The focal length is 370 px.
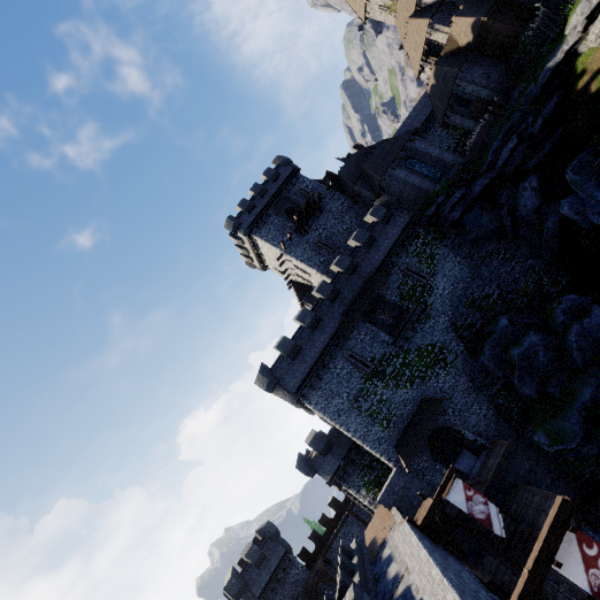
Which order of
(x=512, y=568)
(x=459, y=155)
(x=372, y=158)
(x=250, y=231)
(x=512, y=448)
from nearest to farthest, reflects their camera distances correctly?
1. (x=512, y=568)
2. (x=512, y=448)
3. (x=459, y=155)
4. (x=372, y=158)
5. (x=250, y=231)

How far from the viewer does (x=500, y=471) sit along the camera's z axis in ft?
88.1

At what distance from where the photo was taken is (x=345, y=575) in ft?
63.8

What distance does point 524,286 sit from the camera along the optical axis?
30.4m

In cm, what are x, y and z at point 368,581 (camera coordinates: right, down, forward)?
(368, 1507, 2012)

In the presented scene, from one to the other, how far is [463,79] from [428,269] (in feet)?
65.0

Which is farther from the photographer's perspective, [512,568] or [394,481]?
[394,481]

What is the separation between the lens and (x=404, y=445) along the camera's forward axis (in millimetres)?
27921

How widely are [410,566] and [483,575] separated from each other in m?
5.67

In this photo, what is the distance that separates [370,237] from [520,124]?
48.5 ft

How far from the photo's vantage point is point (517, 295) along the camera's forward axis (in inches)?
1189

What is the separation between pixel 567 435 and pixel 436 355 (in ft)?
31.6

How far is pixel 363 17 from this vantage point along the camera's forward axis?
48952mm

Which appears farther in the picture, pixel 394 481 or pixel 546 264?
pixel 546 264

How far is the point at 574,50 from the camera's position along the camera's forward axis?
26.9 metres

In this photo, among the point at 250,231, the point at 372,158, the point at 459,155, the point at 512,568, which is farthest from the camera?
the point at 250,231

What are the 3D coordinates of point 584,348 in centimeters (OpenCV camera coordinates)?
(1829, 310, 2415)

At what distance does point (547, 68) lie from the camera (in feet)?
92.0

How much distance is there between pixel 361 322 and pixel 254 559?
1026 inches

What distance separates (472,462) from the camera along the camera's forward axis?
28.8 m

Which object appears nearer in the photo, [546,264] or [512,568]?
[512,568]

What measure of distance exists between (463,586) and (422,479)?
676 inches

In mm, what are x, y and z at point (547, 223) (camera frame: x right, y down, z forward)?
(19543, -6077, 29385)
